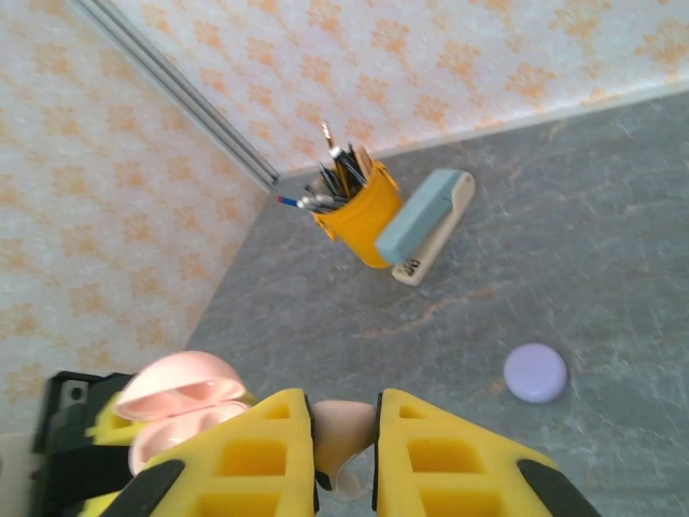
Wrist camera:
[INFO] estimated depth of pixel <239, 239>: 90 cm
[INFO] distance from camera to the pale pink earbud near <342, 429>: 9 cm
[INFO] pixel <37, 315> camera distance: 63 cm
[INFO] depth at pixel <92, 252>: 69 cm
